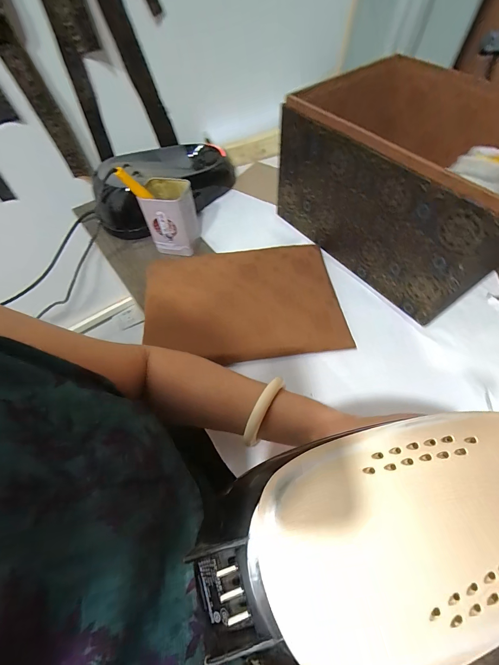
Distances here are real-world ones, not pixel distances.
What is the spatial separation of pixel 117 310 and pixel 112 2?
643 mm

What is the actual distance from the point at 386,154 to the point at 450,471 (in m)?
0.363

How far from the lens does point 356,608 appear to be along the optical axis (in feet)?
0.510

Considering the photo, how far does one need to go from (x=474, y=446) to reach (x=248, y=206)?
551 mm

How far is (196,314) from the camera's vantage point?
1.555 feet

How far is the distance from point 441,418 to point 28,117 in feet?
2.205

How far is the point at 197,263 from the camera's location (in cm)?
52.0

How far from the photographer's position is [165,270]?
51.8cm

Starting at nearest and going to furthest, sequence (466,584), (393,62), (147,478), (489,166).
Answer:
(466,584)
(147,478)
(489,166)
(393,62)

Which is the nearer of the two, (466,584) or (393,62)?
(466,584)

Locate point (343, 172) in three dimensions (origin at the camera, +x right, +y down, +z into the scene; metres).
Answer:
(0.135, -0.229, 0.442)

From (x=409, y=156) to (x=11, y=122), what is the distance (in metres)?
0.588

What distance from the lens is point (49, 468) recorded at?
0.179 metres

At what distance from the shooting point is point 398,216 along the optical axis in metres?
0.410

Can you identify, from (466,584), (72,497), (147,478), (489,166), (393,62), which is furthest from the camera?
(393,62)

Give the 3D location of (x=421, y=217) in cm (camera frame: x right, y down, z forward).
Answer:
(20.9, -14.0, 37.4)

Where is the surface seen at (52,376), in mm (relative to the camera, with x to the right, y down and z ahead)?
(-131, 29, 206)

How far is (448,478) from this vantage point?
17.3 centimetres

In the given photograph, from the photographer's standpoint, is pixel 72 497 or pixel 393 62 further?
pixel 393 62

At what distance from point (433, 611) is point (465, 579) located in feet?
0.074

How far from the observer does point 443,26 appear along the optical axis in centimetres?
63.9

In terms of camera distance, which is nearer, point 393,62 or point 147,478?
point 147,478

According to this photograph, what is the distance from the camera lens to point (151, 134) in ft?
2.062
